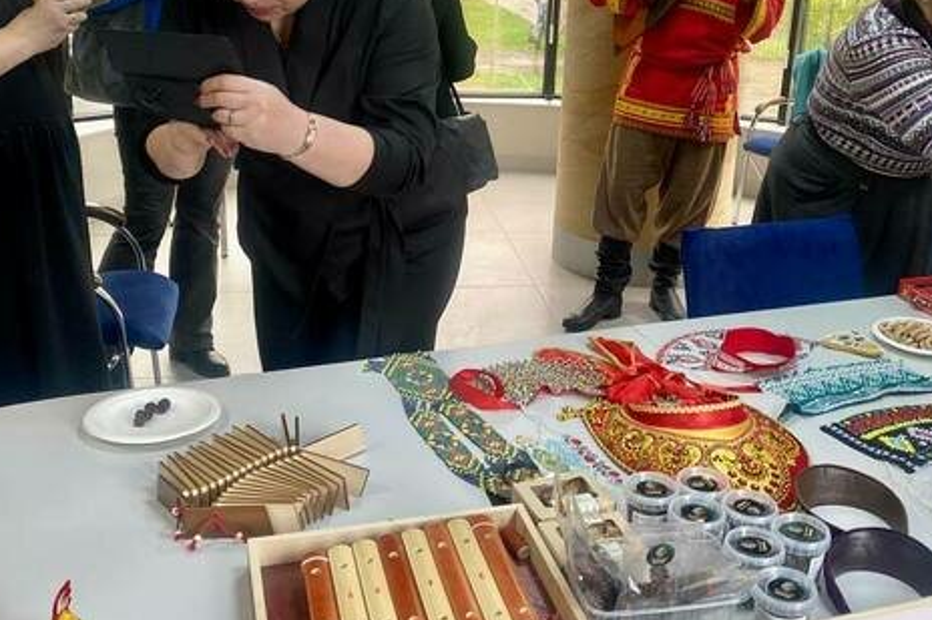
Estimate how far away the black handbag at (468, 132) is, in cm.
198.5
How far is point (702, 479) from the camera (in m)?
1.29
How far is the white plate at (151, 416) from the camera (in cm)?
138.6
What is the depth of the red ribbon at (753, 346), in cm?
175.7
